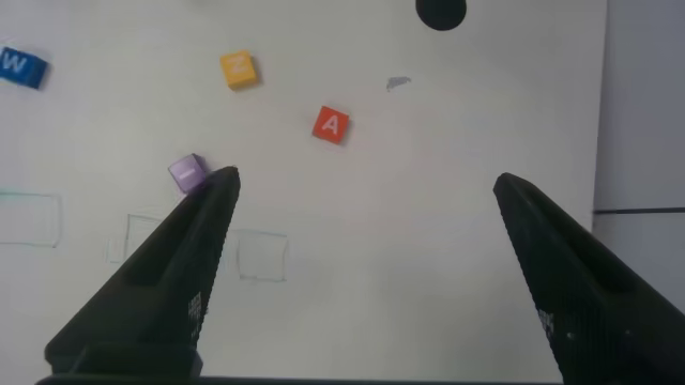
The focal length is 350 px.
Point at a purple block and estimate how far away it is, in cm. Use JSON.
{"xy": [186, 170], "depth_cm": 34.0}
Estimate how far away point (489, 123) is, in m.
0.387
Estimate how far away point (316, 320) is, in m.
0.359
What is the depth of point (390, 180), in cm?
37.4
